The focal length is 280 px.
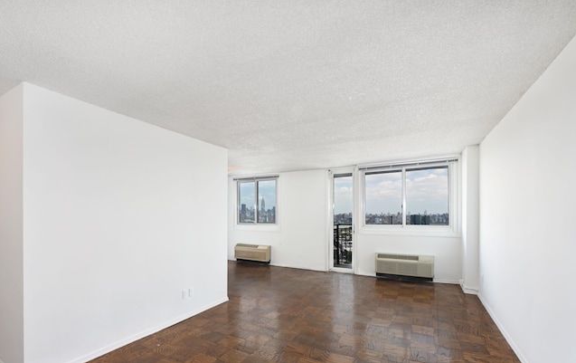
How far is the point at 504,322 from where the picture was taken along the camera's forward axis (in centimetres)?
294

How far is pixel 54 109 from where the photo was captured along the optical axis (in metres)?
2.33

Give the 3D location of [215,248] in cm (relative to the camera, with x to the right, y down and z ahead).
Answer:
(-105, 97, 404)

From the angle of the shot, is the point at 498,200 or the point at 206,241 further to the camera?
the point at 206,241

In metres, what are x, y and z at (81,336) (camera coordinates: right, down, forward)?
(-1.81, 1.36, 2.43)

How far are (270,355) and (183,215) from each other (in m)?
1.91

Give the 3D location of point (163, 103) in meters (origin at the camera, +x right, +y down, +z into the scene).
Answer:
(-1.15, -0.71, 2.54)

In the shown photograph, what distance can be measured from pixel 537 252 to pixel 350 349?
1.80 meters

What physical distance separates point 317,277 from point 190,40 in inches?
199

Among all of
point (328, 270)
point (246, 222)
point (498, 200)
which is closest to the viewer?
point (498, 200)

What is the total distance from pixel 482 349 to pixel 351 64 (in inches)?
115

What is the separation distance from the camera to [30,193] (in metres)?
2.16

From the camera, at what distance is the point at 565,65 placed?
1674 mm

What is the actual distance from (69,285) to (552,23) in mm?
3765

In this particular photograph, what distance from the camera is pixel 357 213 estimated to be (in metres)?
5.97

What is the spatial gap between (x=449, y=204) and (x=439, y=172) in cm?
62

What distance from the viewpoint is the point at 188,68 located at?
74.5 inches

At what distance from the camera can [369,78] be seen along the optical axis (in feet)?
6.69

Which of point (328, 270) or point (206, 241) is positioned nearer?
point (206, 241)

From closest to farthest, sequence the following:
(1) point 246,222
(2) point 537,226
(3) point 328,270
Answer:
(2) point 537,226 < (3) point 328,270 < (1) point 246,222

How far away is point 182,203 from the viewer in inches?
139

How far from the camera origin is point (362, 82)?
83.2 inches
